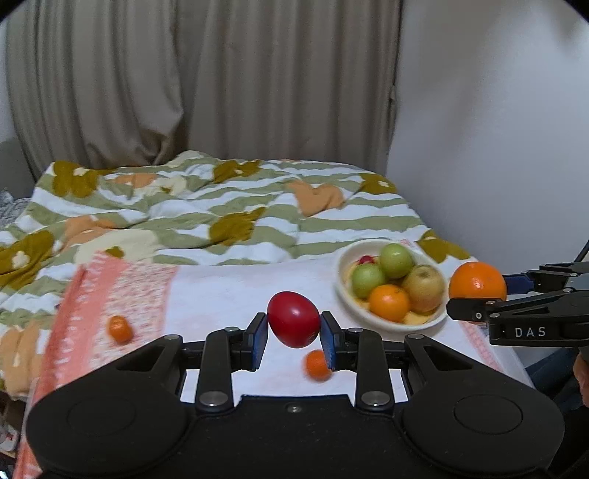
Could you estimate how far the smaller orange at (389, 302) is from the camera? about 34.8 centimeters
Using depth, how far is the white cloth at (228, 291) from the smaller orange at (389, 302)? about 23.4 centimeters
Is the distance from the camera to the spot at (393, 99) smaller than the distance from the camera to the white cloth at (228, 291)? nope
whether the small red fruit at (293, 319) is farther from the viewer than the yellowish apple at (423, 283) nope
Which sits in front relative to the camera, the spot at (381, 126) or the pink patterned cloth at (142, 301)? the pink patterned cloth at (142, 301)
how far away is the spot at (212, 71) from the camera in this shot about 105.4 centimeters
